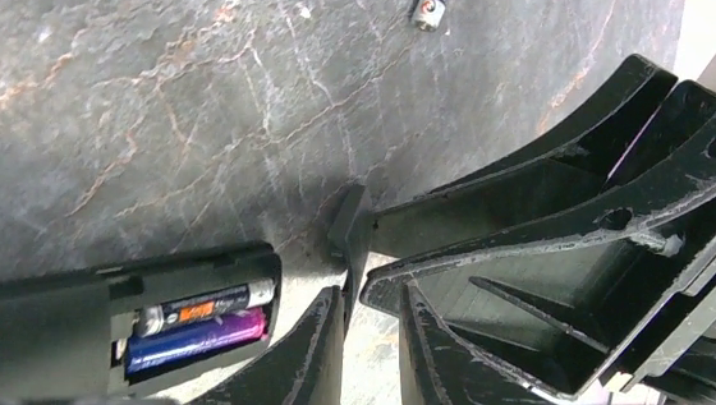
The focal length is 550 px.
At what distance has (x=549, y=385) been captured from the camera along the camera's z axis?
0.181 meters

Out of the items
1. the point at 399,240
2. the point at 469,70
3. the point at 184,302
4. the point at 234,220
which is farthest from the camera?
the point at 469,70

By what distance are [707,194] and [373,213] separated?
0.107 meters

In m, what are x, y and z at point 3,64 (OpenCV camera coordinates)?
(-0.069, -0.027, 0.110)

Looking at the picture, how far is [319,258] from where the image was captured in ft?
0.650

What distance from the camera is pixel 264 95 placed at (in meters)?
0.160

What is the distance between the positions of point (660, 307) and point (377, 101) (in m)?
0.115

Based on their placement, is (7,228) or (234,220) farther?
(234,220)

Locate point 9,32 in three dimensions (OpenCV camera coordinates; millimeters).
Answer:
(-67, -33, 109)

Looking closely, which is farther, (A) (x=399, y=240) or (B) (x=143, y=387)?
(A) (x=399, y=240)

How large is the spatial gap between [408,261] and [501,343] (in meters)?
0.047

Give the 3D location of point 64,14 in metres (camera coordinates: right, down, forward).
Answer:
(-0.060, -0.038, 0.116)

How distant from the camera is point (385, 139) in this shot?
0.210 m

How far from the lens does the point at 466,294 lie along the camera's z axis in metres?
0.176

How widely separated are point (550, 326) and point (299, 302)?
0.087m

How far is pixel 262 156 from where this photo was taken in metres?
0.166

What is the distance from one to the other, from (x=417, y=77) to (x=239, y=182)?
0.291ft

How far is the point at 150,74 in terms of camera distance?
0.133 metres

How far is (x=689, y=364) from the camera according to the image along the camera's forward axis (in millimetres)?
331

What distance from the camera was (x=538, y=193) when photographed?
189 mm

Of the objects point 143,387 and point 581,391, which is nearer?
point 143,387

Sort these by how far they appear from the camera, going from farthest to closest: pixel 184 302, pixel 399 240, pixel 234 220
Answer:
pixel 399 240, pixel 234 220, pixel 184 302

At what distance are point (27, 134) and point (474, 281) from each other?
126 millimetres
